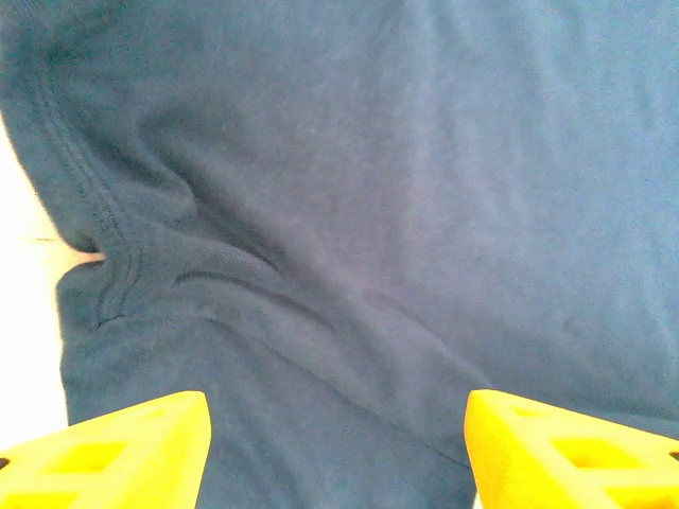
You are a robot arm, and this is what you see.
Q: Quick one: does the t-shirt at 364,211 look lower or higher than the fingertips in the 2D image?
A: higher
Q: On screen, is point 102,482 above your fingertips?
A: no
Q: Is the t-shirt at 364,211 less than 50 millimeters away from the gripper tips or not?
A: no
